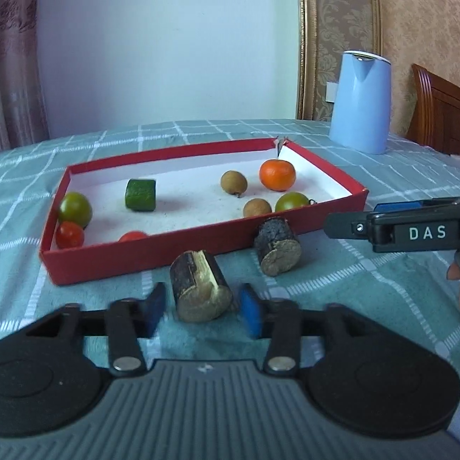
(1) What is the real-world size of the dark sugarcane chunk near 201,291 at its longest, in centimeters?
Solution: approx. 4.2 cm
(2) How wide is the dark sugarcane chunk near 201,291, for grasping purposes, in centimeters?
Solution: approx. 2.9 cm
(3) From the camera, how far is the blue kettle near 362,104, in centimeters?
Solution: approx. 45.4 cm
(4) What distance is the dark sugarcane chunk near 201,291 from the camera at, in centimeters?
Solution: approx. 13.7 cm
